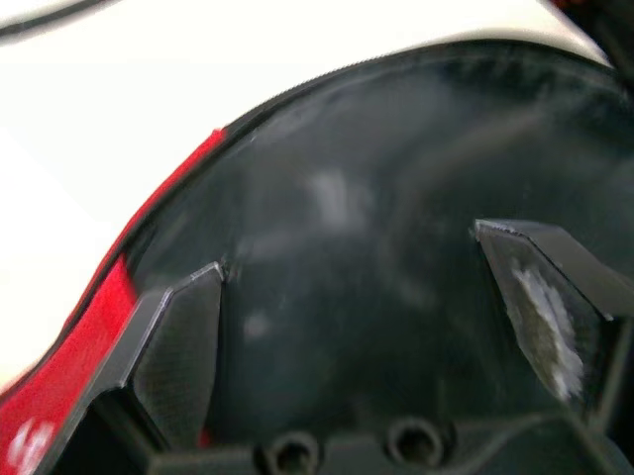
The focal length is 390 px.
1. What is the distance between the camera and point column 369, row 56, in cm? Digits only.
14.6
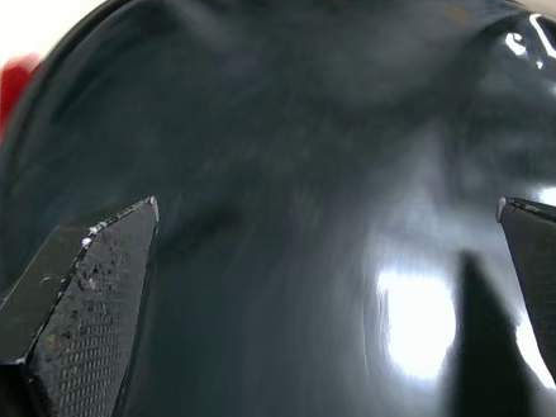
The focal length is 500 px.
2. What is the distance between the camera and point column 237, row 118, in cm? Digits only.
12.6
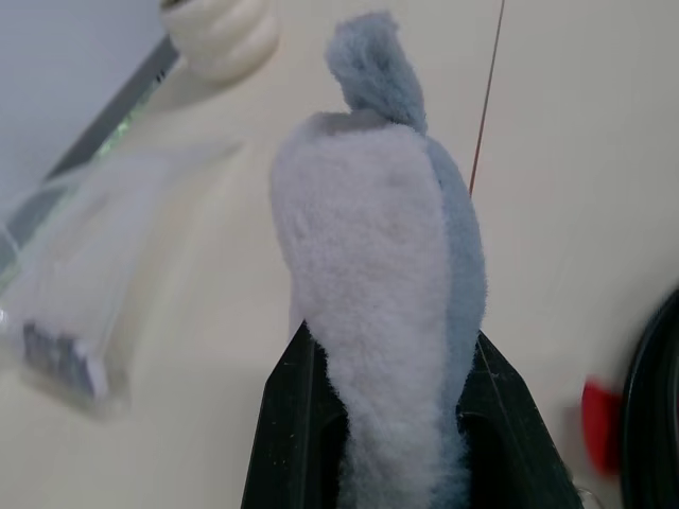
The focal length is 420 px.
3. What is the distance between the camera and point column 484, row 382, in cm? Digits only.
6.3
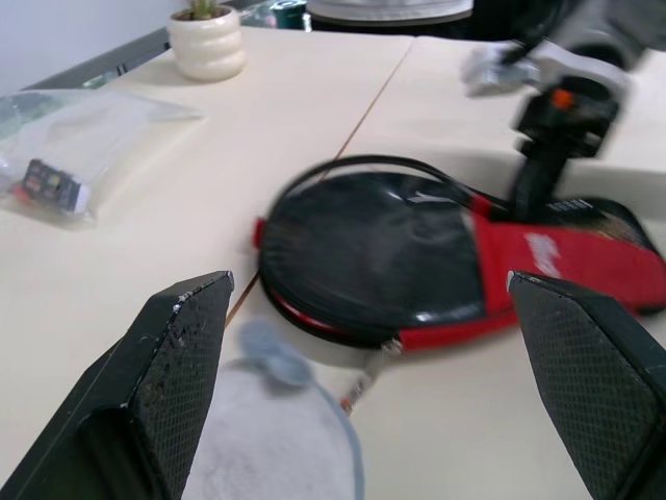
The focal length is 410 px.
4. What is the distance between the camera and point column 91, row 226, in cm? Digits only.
33.9
